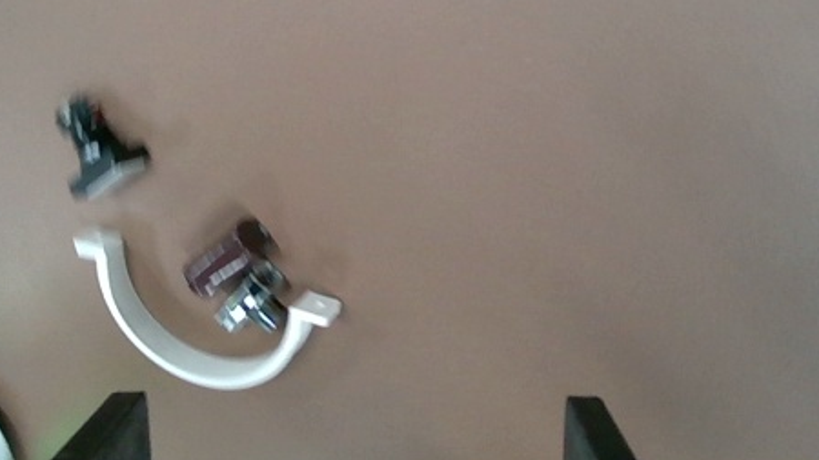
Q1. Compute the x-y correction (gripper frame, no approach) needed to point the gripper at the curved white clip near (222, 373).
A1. 12.1 centimetres left, 12.0 centimetres down

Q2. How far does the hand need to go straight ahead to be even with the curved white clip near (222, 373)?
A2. 34.3 centimetres

